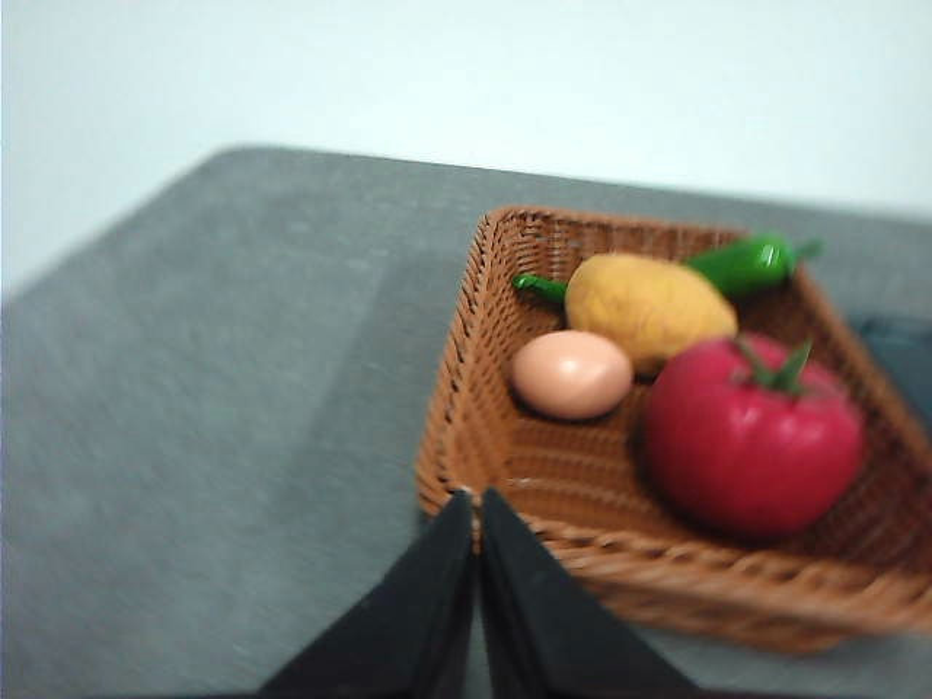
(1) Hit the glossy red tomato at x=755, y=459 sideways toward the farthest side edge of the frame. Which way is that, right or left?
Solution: left
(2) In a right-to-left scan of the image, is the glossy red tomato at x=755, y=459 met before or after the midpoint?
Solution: before
